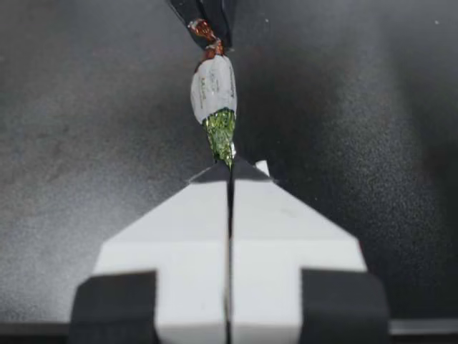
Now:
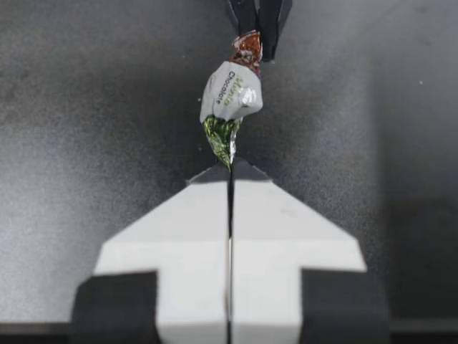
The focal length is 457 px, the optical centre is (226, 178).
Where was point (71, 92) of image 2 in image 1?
[106, 132]
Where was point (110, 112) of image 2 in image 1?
[144, 140]
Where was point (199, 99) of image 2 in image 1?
hidden
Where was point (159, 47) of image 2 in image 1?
[174, 68]
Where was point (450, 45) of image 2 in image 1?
out of view
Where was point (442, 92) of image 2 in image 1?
out of view
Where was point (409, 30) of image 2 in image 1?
out of view
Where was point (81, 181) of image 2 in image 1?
[133, 209]
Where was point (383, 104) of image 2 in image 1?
[401, 55]
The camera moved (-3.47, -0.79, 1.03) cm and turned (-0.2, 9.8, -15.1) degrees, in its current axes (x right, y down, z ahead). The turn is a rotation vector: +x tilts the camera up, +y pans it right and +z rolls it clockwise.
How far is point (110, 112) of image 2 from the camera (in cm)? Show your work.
Match in image 1: (144, 140)
Lens distortion: small
With the camera's turn undone = (144, 140) rotated by (0.2, -9.8, 15.1) degrees = (75, 105)
Shift in x = 75 − 110 = -35 px
Pixels from centre = 75 − 226 = -151 px
Depth = (focal length × move right − pixels from centre × move ahead) ÷ shift = (457 × (-3.47) − (-151) × 1.03) ÷ (-35) = (-1585.79 − (-155.53)) ÷ (-35) = -1430.26 ÷ (-35) = 40.9 cm
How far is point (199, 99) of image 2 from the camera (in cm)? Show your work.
Match in image 1: hidden, so can't triangulate
Depth ≈ 41.5 cm
